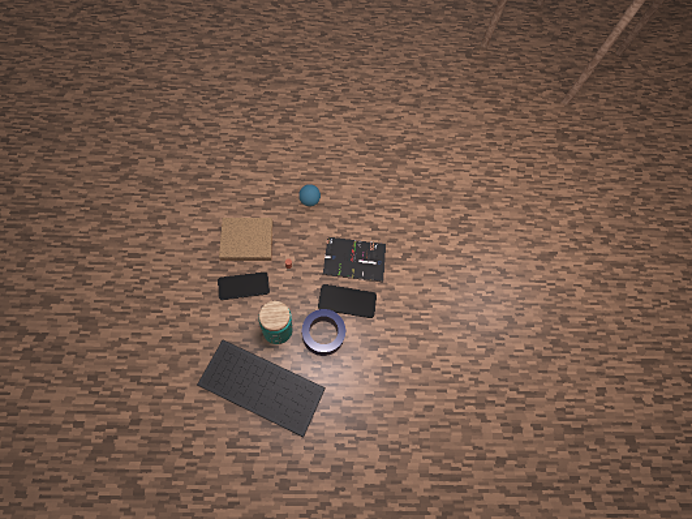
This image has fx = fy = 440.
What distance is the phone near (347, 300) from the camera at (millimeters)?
1232
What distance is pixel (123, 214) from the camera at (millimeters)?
1294
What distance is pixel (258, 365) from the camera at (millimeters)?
1129
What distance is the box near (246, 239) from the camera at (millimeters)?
1267
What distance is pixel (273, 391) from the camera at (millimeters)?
1108
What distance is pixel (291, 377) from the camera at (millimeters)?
1124
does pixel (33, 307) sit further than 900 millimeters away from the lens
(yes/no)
yes
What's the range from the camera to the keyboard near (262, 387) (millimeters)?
1107
